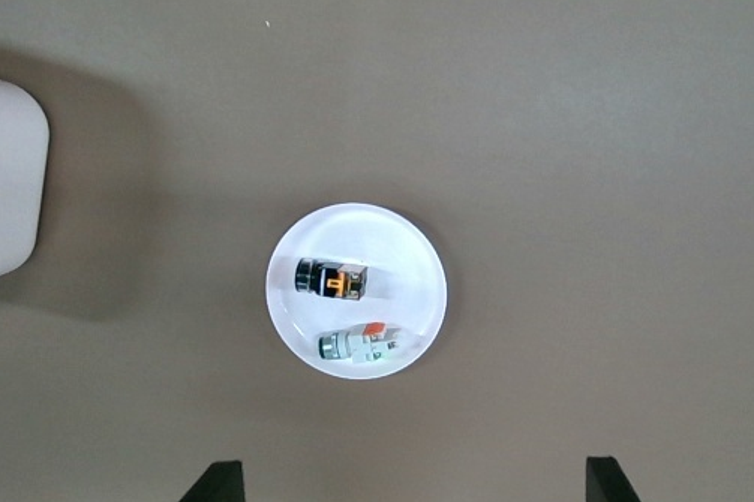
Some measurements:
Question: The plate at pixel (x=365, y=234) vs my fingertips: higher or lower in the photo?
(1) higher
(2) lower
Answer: 1

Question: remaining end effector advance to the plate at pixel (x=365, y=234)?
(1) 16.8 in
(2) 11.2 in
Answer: 1

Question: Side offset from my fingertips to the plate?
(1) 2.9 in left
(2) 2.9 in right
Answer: 1

